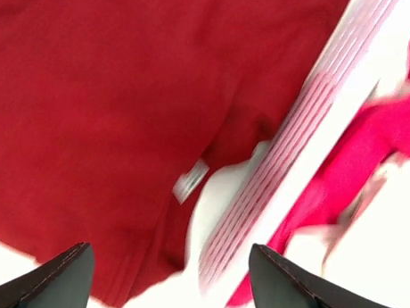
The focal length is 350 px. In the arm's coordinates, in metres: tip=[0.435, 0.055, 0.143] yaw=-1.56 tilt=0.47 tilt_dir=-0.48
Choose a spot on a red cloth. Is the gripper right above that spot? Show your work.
Red cloth: pixel (66, 105)
Going straight down, the gripper lands at: (130, 153)
Offset right in the picture ~ -0.044 m
Offset up in the picture ~ 0.039 m
Picture right, in the arm's axes = (cos(yaw), sin(yaw)) = (cos(-1.56), sin(-1.56)) = (0.011, -1.000)
Picture up, in the arm's axes = (-sin(yaw), cos(yaw)) = (1.000, 0.011)
Move = offset right * picture right + offset up * picture up = -0.044 * (0.011, -1.000) + 0.039 * (1.000, 0.011) = (0.039, 0.044) m
Goal = tip + move = (0.435, 0.055) + (0.039, 0.044) = (0.474, 0.099) m
Length of the move = sqrt(0.039**2 + 0.044**2) = 0.059 m
Lined up (within 0.02 m)? 0.059 >= 0.02, so no
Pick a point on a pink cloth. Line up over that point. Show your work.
Pink cloth: pixel (373, 145)
Going straight down, the gripper lands at: (130, 153)
Offset right in the picture ~ 0.172 m
Offset up in the picture ~ 0.008 m
Picture right, in the arm's axes = (cos(yaw), sin(yaw)) = (cos(-1.56), sin(-1.56)) = (0.011, -1.000)
Picture up, in the arm's axes = (-sin(yaw), cos(yaw)) = (1.000, 0.011)
Move = offset right * picture right + offset up * picture up = 0.172 * (0.011, -1.000) + 0.008 * (1.000, 0.011) = (0.010, -0.172) m
Goal = tip + move = (0.435, 0.055) + (0.010, -0.172) = (0.445, -0.117) m
Length of the move = sqrt(0.010**2 + (-0.172)**2) = 0.172 m
Already lined up (within 0.02 m)? 0.172 >= 0.02, so no
